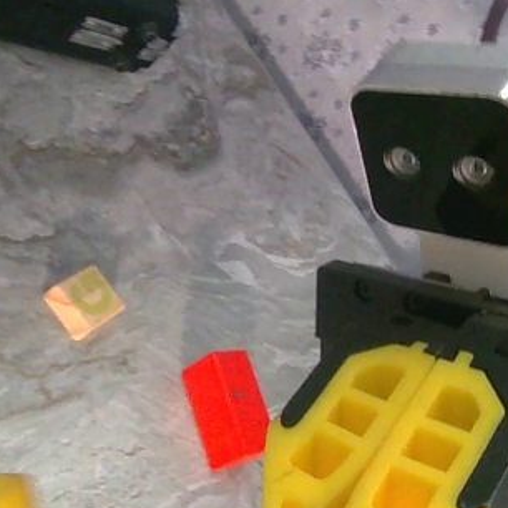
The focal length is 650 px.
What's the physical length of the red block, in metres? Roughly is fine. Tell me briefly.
The estimated length of the red block is 0.06 m.

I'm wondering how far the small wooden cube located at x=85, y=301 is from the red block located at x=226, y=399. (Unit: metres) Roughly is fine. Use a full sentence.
The real-world distance between the red block located at x=226, y=399 and the small wooden cube located at x=85, y=301 is approximately 0.09 m.

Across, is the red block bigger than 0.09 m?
Nope

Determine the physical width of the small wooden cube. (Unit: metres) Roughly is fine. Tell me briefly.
Width-wise, the small wooden cube comes in at 0.03 m.

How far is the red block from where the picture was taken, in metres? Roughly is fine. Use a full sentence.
From where the picture was taken, the red block is about 0.36 m away.

